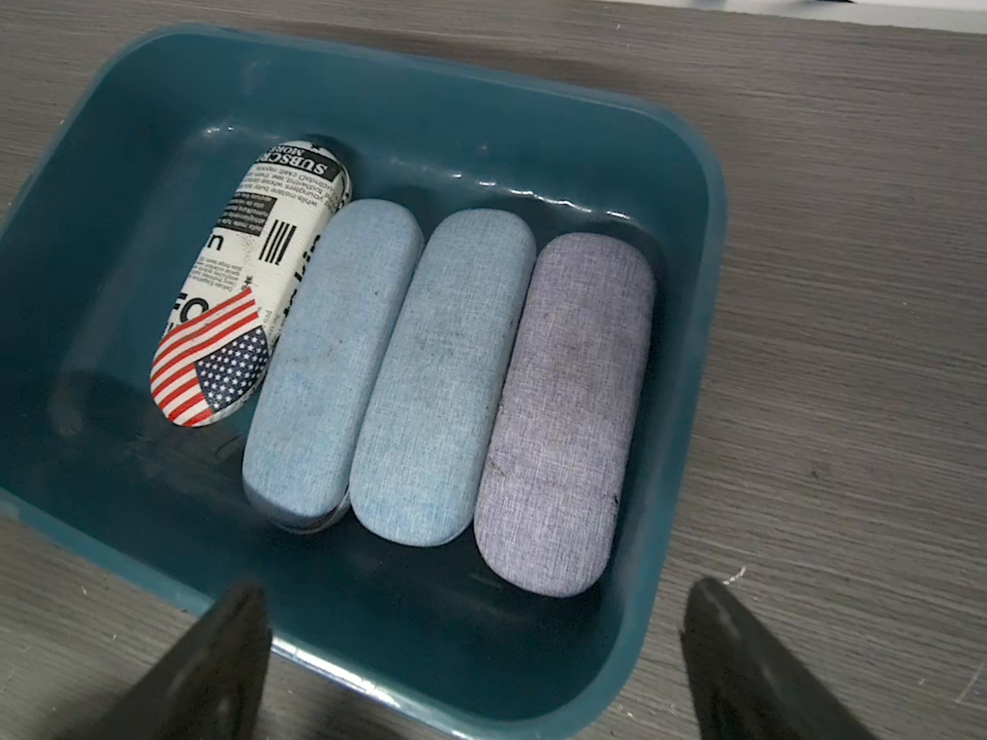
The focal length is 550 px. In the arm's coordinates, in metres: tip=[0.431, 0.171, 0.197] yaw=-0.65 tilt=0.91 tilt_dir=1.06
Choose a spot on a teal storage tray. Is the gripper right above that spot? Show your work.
Teal storage tray: pixel (39, 425)
Where the gripper would land: (550, 581)
Gap right in the image ≈ -0.274 m
Gap up in the image ≈ 0.068 m
Image right, in the arm's axes = (cos(yaw), sin(yaw)) = (cos(-0.65), sin(-0.65)) = (0.796, -0.605)
Image up, in the arm's axes = (-sin(yaw), cos(yaw)) = (0.605, 0.796)
Move = gap right × image right + gap up × image up = -0.274 × (0.796, -0.605) + 0.068 × (0.605, 0.796) = (-0.177, 0.220) m
New position = tip + move = (0.431, 0.171) + (-0.177, 0.220) = (0.254, 0.391) m
Distance to move = √((-0.177)² + 0.220²) = 0.282 m
Lined up (within 0.02 m)? 0.282 ≥ 0.02, so no
